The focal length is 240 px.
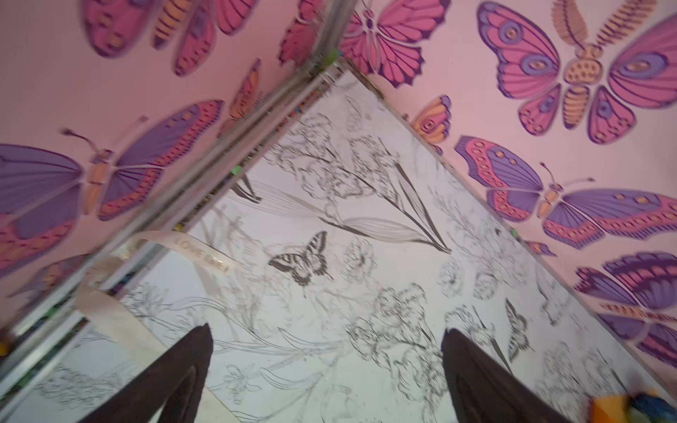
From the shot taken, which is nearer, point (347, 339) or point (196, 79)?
point (196, 79)

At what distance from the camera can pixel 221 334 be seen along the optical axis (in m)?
0.276

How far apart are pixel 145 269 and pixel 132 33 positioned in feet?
0.719

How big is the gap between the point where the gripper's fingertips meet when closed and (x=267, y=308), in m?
0.228

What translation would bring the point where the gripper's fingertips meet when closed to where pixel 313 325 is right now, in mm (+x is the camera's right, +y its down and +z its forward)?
(-14, 96, 218)

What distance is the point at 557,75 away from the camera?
31.2cm

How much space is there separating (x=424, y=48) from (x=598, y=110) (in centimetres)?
24.4

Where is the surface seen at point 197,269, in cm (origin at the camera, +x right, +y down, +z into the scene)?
(-15.2, 7.0, 28.4)

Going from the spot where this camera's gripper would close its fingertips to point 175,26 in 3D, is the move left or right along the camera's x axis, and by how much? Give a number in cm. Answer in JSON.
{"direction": "left", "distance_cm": 11.3}

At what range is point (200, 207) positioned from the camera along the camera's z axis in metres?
0.312

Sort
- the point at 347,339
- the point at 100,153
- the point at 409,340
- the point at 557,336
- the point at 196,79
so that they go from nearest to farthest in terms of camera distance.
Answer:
the point at 100,153 → the point at 196,79 → the point at 347,339 → the point at 409,340 → the point at 557,336

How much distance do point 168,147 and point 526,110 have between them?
19.53 inches

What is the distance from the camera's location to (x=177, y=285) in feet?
0.895

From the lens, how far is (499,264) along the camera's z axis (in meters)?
0.451

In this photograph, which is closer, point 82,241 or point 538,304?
point 82,241

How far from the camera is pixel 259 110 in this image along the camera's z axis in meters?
0.395

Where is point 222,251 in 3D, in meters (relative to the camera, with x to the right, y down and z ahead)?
(-0.128, 0.053, 0.297)

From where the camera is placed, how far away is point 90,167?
20.0 centimetres

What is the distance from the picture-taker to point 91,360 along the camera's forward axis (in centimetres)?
23.5

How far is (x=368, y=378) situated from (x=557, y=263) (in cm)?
49.2

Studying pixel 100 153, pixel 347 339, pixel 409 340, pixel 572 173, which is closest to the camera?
pixel 100 153

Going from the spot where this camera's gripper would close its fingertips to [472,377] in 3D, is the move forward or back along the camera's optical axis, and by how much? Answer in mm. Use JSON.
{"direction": "back", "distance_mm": 19}

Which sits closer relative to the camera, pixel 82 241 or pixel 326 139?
pixel 82 241

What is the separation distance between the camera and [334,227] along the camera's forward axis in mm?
356

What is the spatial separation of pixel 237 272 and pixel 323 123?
0.252 metres

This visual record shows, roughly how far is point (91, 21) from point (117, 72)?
36 millimetres

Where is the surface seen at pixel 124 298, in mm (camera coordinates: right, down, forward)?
(-215, 92, 254)
